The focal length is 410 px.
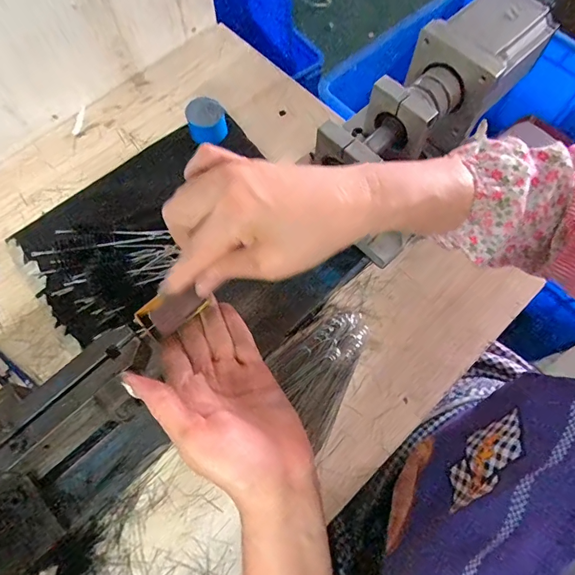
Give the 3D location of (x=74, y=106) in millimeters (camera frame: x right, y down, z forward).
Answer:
(-296, -252, 565)

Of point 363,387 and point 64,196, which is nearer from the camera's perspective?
point 363,387

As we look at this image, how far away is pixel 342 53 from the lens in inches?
67.02

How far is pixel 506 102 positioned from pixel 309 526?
0.937m

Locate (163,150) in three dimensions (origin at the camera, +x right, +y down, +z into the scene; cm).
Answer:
(-17.0, -18.7, 55.5)

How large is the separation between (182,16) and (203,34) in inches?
1.65

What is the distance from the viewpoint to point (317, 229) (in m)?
0.230

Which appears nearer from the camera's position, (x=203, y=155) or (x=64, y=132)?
(x=203, y=155)

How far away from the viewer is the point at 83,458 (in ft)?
1.230

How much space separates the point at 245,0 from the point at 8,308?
1.088 metres

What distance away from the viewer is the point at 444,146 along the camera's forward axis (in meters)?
0.440

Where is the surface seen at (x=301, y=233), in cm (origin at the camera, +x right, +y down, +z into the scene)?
(0.8, -3.0, 23.1)

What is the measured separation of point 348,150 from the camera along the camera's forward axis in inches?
12.90

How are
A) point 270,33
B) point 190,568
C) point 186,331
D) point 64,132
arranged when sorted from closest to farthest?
1. point 186,331
2. point 190,568
3. point 64,132
4. point 270,33

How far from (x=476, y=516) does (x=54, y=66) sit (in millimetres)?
627

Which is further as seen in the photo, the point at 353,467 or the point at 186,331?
the point at 353,467

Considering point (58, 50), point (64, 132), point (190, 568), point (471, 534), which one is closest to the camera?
point (471, 534)

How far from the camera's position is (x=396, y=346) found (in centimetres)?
45.9

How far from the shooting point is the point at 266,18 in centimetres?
116.5

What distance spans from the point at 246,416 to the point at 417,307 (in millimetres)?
275

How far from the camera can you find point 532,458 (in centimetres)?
22.5

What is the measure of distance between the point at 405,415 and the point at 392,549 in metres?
0.148

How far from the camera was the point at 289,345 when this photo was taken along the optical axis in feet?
1.491
